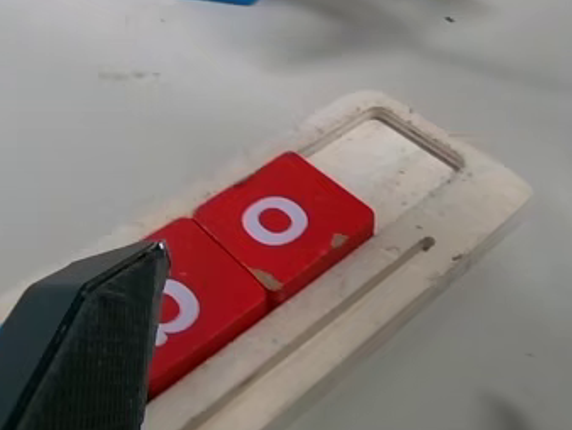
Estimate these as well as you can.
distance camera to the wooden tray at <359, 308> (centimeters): 14.3
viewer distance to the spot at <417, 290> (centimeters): 14.6
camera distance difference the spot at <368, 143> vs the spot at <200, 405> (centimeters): 5.4
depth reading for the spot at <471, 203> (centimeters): 16.3
